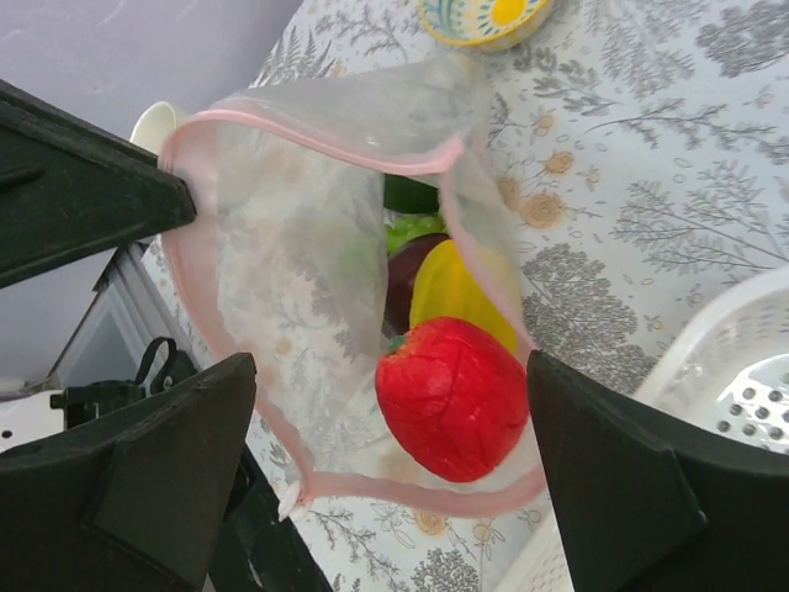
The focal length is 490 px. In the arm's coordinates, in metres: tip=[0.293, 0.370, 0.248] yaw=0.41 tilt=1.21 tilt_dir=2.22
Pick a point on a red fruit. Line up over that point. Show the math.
Red fruit: pixel (450, 387)
Going straight down, the gripper lands at: (450, 377)
Gap right in the picture ≈ 0.000 m
Gap up in the picture ≈ -0.004 m
Picture right, in the arm's axes = (cos(yaw), sin(yaw)) = (cos(0.41), sin(0.41)) = (0.917, 0.399)
Picture up, in the arm's axes = (-sin(yaw), cos(yaw)) = (-0.399, 0.917)
Move = gap right * picture right + gap up * picture up = 0.000 * (0.917, 0.399) + (-0.004) * (-0.399, 0.917) = (0.002, -0.004) m
Goal = tip + move = (0.293, 0.370) + (0.002, -0.004) = (0.295, 0.366) m
Length of the move = sqrt(0.002^2 + (-0.004)^2) = 0.004 m
Lined up to begin with (within 0.02 m)? 0.004 < 0.02, so yes
